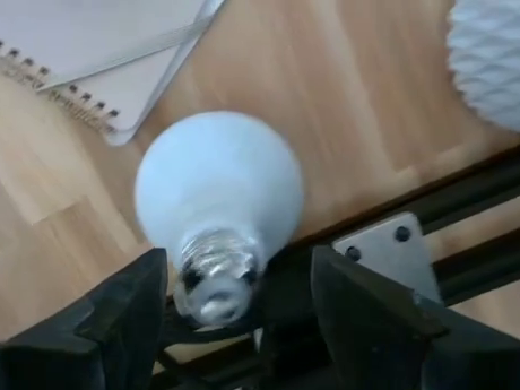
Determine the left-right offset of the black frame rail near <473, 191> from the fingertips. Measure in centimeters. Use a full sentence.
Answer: Taken left-right from the claw, the black frame rail near <473, 191> is located 14 cm right.
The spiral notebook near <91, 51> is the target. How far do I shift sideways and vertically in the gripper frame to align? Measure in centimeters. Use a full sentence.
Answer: Aligning the claw with the spiral notebook near <91, 51> in the gripper's frame takes 7 cm left and 6 cm up.
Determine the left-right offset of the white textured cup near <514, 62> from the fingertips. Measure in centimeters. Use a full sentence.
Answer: Taken left-right from the claw, the white textured cup near <514, 62> is located 13 cm right.
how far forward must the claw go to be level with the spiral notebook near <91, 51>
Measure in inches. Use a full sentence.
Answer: The gripper's remaining advance to be level with the spiral notebook near <91, 51> is 4 in.
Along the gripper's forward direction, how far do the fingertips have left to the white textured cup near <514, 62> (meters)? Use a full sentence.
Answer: The approach depth from the fingertips to the white textured cup near <514, 62> is about 0.08 m.
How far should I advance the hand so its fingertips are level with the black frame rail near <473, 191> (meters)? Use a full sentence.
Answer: Moving straight along its axis, the tool tip reaches the level of the black frame rail near <473, 191> after 0.10 m.
